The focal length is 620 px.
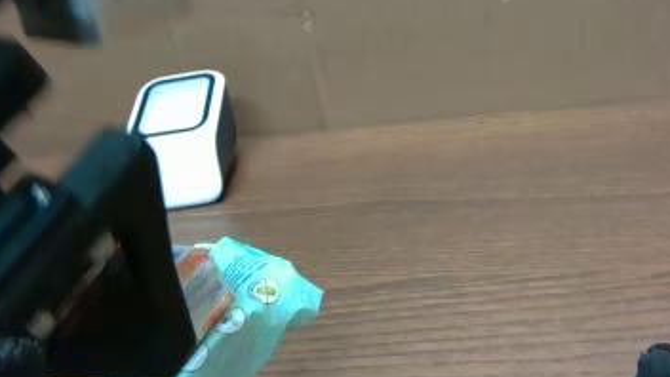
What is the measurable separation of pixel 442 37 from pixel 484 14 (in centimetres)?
4.4

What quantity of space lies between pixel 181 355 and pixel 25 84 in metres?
0.093

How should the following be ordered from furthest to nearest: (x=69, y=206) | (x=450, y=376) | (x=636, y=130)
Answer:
(x=636, y=130)
(x=450, y=376)
(x=69, y=206)

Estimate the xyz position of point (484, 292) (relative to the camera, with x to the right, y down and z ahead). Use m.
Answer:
(0.093, 0.064, 0.387)

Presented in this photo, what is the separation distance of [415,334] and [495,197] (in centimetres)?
15.7

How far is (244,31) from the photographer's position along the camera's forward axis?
24.53 inches

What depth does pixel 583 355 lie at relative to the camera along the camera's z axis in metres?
0.331

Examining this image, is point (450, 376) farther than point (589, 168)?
No

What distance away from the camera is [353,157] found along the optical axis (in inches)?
23.21

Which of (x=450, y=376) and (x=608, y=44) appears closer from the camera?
(x=450, y=376)

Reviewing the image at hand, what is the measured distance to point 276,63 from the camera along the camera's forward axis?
63.3cm

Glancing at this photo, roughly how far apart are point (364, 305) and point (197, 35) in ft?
1.218

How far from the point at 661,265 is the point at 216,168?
1.139 feet

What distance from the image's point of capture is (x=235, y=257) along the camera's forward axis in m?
0.266

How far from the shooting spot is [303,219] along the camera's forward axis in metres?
0.503

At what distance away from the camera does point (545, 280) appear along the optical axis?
38.6 centimetres

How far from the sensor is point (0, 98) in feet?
0.452

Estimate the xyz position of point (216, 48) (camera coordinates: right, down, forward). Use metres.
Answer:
(-0.124, -0.147, 0.639)

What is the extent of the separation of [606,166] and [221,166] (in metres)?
0.323

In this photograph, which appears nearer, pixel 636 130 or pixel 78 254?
pixel 78 254

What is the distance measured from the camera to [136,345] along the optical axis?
0.582 feet

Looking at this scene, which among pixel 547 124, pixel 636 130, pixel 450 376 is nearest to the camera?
pixel 450 376

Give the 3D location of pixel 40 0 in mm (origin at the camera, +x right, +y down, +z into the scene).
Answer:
(-86, -55, 177)
